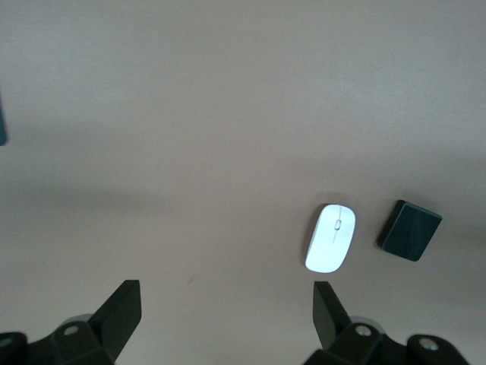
**If a hand at the photo's centre reaches for the mouse at (x=332, y=236), does it go right or left?**
Right

**Which side of the phone at (x=410, y=229) is its far side from the gripper, right or left, as the camera sees it?**
Right

**If the phone at (x=410, y=229) is pushed straight away from the mouse at (x=332, y=236), which way does the phone at (x=410, y=229) slide in the image, left or right?**
Right

